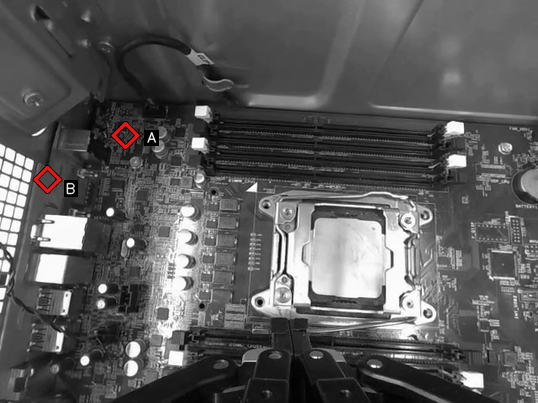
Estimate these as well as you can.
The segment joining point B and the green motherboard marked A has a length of 54 mm.
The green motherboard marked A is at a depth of 209 mm.
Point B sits 173 mm from the camera.
